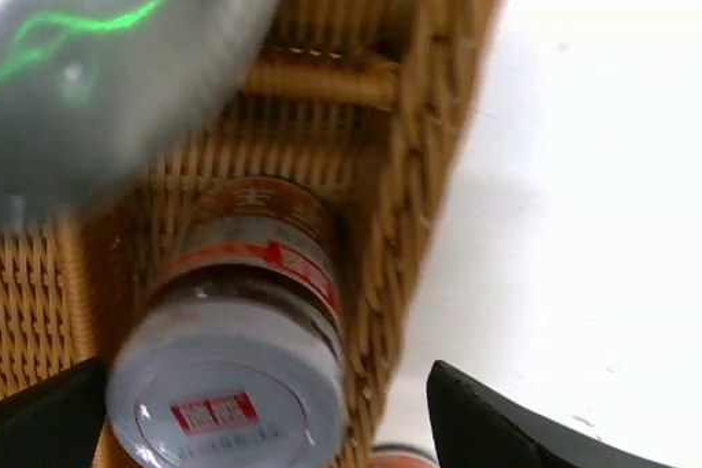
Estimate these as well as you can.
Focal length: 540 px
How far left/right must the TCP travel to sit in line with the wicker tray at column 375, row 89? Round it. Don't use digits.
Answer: right by three centimetres
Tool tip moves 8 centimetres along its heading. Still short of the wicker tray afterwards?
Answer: no
